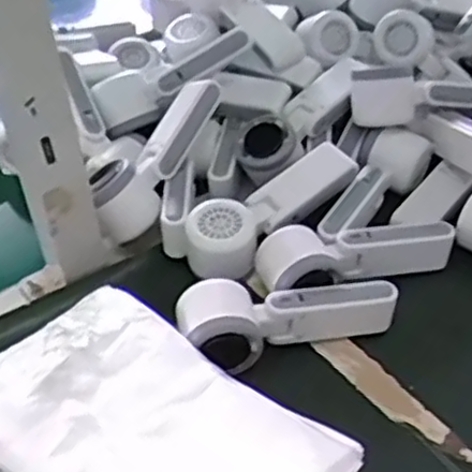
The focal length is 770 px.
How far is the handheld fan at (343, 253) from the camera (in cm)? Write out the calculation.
Opposite edges: (254, 262), (454, 237)
Physical span: about 16.7 cm
Span in pixels = sqrt((454 - 254)^2 + (262 - 237)^2) = 202 px
Distance from the camera = focal length * physical span / span in pixels = 770 * 16.7 / 202 = 63.7 cm
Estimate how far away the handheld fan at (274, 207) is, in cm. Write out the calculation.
Opposite edges: (187, 256), (358, 171)
Physical span: about 16.5 cm
Span in pixels = sqrt((358 - 187)^2 + (256 - 171)^2) = 191 px
Distance from the camera = focal length * physical span / span in pixels = 770 * 16.5 / 191 = 66.5 cm
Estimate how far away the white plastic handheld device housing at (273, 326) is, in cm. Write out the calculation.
Opposite edges: (175, 318), (392, 321)
Physical span: about 16.8 cm
Span in pixels = sqrt((392 - 175)^2 + (321 - 318)^2) = 217 px
Distance from the camera = focal length * physical span / span in pixels = 770 * 16.8 / 217 = 59.6 cm
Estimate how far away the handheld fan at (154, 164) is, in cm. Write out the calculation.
Opposite edges: (96, 214), (220, 97)
Physical span: about 15.1 cm
Span in pixels = sqrt((220 - 96)^2 + (214 - 97)^2) = 170 px
Distance from the camera = focal length * physical span / span in pixels = 770 * 15.1 / 170 = 68.4 cm
